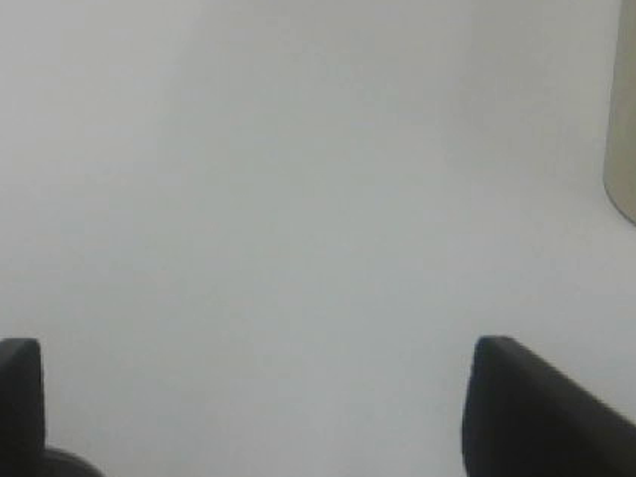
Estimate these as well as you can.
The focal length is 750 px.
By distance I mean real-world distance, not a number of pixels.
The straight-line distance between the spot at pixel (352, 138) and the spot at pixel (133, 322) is 15 centimeters.
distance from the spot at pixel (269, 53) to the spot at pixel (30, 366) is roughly 35 centimeters
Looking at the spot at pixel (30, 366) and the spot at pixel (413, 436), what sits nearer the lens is the spot at pixel (30, 366).
